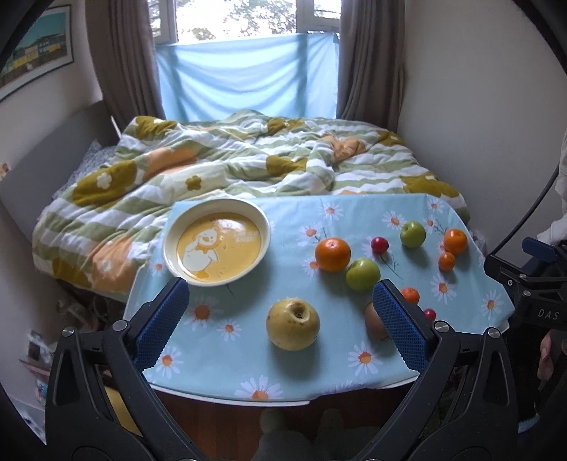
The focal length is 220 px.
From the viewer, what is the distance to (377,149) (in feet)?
3.31

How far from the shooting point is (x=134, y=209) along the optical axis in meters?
0.71

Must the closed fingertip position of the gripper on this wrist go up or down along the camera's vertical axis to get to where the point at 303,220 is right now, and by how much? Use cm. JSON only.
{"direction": "up", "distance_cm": 2.8}

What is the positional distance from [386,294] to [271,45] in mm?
1619

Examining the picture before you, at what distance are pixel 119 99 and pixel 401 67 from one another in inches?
76.72

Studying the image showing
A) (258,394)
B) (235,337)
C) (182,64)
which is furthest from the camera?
(182,64)

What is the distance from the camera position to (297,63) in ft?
4.14

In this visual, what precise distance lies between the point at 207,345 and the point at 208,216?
0.26 meters

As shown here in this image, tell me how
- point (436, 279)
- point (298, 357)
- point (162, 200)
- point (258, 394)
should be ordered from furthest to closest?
point (162, 200) > point (436, 279) > point (298, 357) > point (258, 394)

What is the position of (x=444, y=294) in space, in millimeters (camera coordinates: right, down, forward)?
(296, 142, 299)

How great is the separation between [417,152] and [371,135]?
358 millimetres

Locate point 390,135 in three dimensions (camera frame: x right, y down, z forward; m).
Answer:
(0.656, -0.493, 1.141)

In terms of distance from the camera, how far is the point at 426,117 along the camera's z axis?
3.188 ft

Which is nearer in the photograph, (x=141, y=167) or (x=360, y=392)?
(x=360, y=392)

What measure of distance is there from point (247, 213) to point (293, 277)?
158mm

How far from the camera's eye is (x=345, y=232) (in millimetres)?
416

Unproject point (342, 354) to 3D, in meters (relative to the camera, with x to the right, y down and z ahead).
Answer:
(0.084, 0.192, 0.252)

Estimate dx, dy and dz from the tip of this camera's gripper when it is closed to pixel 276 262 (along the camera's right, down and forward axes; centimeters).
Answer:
(-1.0, 4.3, 24.0)

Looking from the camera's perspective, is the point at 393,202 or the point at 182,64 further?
the point at 182,64

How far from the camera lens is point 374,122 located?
55.78 inches

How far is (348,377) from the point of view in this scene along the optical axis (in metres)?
0.23

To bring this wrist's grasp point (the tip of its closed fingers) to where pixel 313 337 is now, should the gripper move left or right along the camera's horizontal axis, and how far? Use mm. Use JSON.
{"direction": "right", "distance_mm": 39}

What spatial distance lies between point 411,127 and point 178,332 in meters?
1.52

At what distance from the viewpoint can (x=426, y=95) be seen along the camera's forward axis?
90.9 cm

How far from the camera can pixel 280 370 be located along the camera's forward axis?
0.787 ft

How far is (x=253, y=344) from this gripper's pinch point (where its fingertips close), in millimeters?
204

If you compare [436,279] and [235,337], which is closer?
[235,337]
